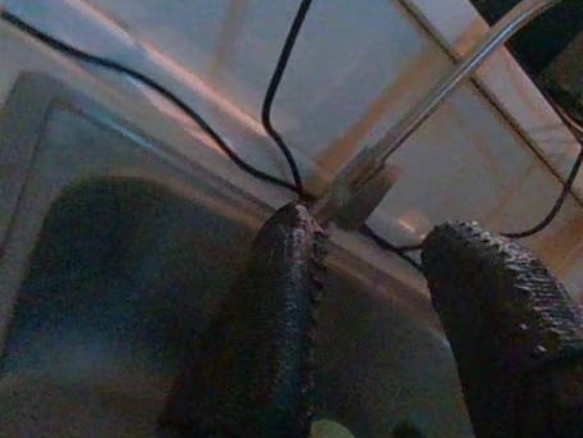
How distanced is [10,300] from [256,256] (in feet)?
0.473

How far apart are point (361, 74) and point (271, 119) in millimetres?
88

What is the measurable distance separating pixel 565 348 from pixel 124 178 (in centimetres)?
28.8

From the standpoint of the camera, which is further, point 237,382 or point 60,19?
point 60,19

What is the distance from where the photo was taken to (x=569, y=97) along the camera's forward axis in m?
0.525

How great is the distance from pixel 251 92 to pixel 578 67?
35.6cm

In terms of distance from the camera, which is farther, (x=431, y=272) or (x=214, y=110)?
(x=214, y=110)

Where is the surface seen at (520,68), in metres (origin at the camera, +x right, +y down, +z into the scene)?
(0.213, -0.140, 0.459)

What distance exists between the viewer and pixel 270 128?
43.0cm

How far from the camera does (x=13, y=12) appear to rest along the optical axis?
0.341 m

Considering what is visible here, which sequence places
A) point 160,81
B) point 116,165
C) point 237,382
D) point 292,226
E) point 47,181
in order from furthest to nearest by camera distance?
point 160,81
point 116,165
point 47,181
point 292,226
point 237,382

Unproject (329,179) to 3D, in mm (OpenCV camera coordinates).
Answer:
(36, -38, 491)

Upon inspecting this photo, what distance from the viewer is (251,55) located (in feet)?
1.357

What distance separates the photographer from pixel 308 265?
82 millimetres

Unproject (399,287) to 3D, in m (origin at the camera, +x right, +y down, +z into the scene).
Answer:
(0.104, 0.065, 0.495)

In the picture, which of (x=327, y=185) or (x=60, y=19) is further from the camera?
(x=327, y=185)

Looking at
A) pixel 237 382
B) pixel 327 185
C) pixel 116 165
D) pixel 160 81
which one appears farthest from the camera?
pixel 327 185

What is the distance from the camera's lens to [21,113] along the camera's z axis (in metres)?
0.275

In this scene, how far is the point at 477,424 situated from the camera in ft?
0.238

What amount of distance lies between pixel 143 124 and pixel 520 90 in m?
0.349

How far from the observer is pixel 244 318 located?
0.230 ft

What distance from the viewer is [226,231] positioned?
38.8 centimetres
